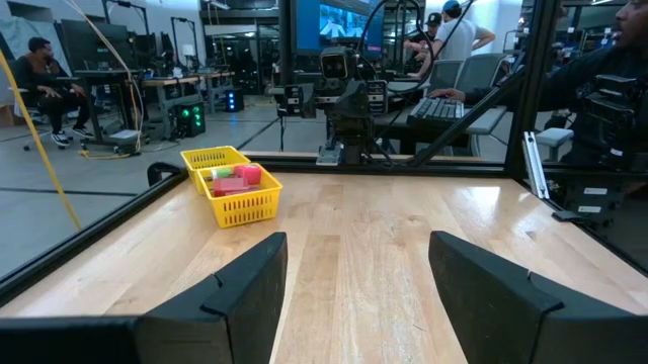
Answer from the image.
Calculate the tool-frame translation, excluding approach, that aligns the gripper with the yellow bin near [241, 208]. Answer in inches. The gripper should go 5.5 inches left and 5.8 inches down.
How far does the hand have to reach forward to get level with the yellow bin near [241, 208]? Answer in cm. Close to 35.6 centimeters.
